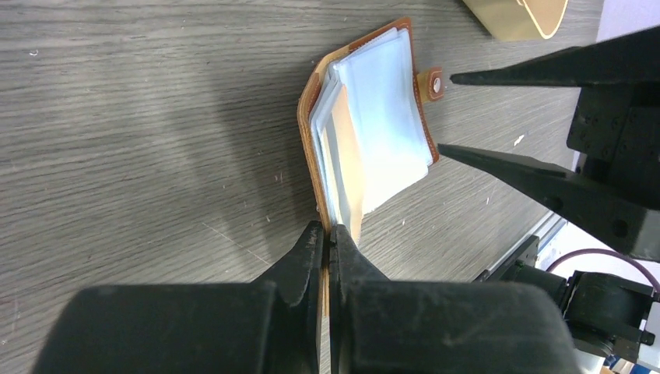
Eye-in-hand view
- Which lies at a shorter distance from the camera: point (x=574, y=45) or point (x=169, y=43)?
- Point (x=169, y=43).
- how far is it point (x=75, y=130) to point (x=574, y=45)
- 58.6 cm.
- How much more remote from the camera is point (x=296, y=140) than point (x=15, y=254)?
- 6.7 cm.
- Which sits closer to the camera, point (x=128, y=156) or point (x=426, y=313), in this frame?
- Point (x=426, y=313).
